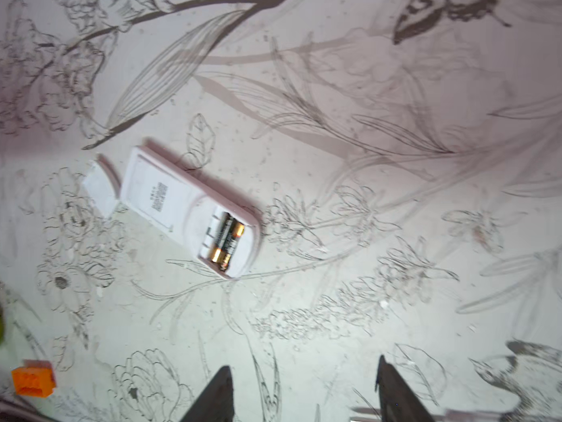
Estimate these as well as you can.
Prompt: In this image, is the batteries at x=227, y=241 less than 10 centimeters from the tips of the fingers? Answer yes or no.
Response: No.

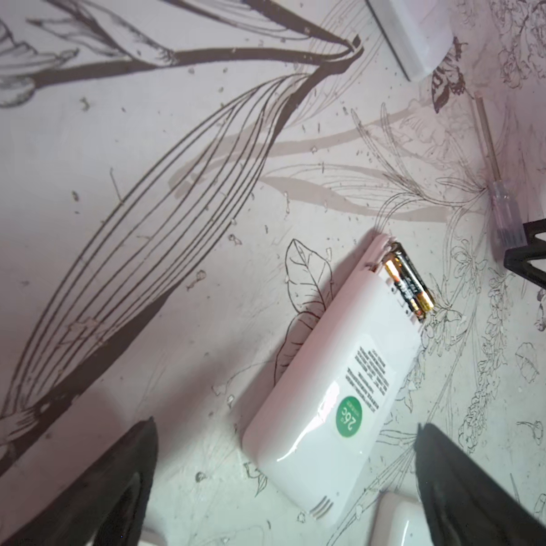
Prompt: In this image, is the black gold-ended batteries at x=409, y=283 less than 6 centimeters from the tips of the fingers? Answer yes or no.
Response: No.

